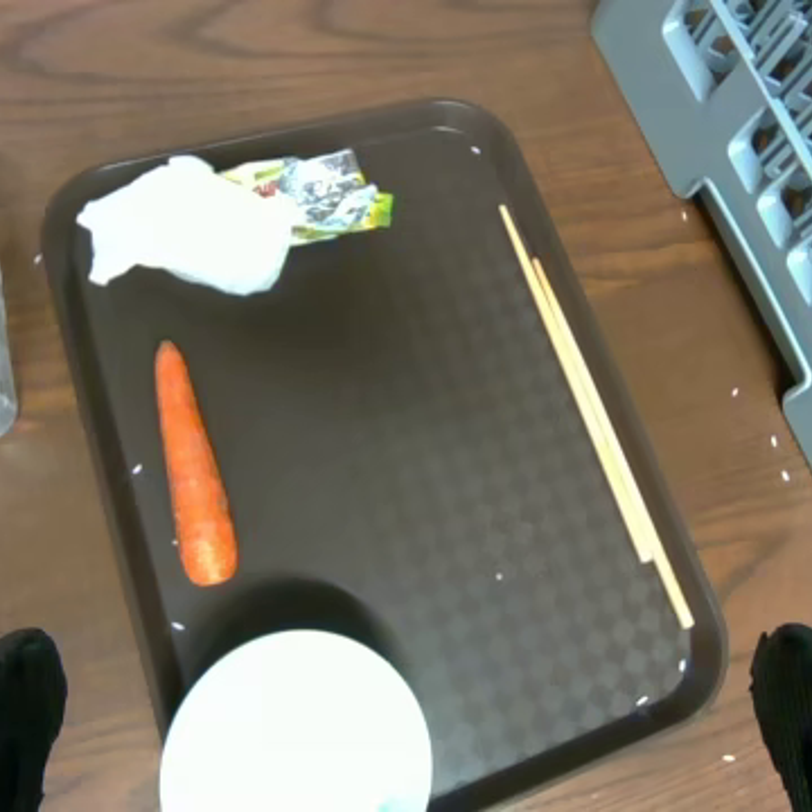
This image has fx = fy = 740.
The straight-line distance between the gripper tips and the carrot is 11.9 inches.
